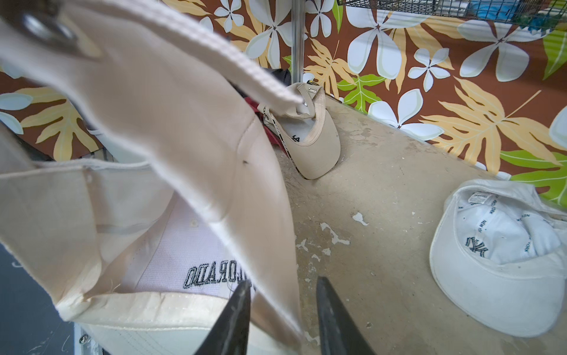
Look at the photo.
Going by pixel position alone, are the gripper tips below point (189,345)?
No.

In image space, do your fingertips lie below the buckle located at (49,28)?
Yes.

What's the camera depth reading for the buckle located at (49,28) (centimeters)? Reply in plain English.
The camera sees the buckle located at (49,28) at a depth of 4.7 centimetres.

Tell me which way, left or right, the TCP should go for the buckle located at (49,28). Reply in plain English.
Aligning the TCP with the buckle located at (49,28) requires a shift to the left.

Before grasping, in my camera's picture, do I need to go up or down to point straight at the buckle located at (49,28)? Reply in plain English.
To face the buckle located at (49,28) head-on, the arm should shift in its camera frame up.

